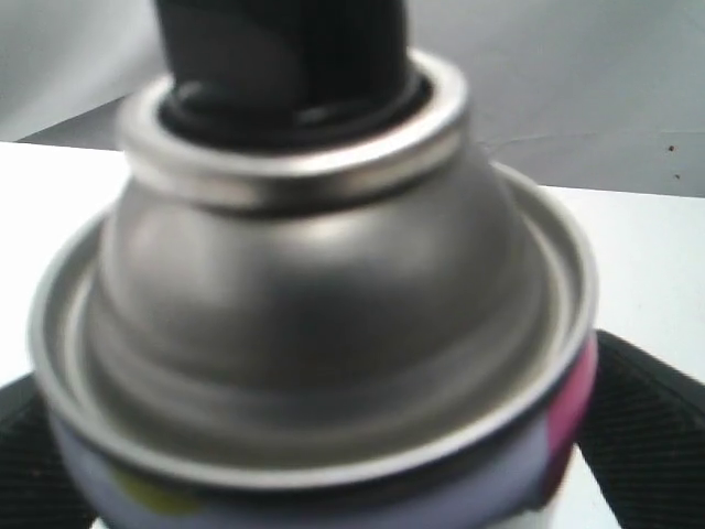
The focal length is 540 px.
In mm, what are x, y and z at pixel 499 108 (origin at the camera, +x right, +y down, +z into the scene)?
(76, -68, 279)

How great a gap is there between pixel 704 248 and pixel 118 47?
13.68 inches

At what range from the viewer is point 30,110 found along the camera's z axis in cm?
30.8

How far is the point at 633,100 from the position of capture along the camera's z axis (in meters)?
0.275

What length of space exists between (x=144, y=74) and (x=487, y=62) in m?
0.204

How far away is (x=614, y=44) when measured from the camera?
0.315 meters

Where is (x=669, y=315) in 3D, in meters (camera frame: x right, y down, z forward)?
(0.107, 0.025, 0.185)

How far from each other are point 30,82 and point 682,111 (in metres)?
0.363

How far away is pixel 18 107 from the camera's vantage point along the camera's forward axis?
31.2 cm

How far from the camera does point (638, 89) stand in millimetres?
281

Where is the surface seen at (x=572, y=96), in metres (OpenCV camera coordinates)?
(0.114, -0.075, 0.282)

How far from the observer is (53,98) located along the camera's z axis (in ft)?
1.037

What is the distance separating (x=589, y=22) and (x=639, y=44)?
0.122 ft

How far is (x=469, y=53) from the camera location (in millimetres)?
322

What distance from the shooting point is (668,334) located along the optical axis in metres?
0.180

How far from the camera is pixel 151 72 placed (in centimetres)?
33.3
